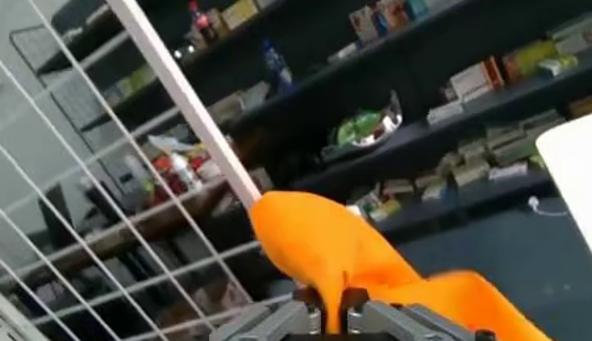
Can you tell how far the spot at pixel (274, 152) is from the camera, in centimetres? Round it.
About 215 centimetres.
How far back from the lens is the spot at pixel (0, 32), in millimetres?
About 2069 millimetres.
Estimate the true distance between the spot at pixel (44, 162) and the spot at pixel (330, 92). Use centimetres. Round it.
About 159 centimetres.
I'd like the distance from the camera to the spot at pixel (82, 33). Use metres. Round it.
About 1.88 metres.
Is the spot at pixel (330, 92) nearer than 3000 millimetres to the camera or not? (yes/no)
Yes.
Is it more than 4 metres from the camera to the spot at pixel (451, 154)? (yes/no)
No.
